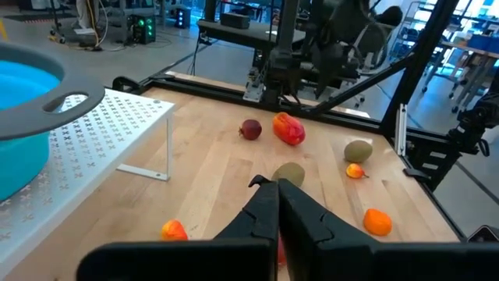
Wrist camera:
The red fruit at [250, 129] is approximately 1.9 in in width.
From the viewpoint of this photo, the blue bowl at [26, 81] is 8.8 in away.
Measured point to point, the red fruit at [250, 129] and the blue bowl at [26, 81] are 16.2 in apart.
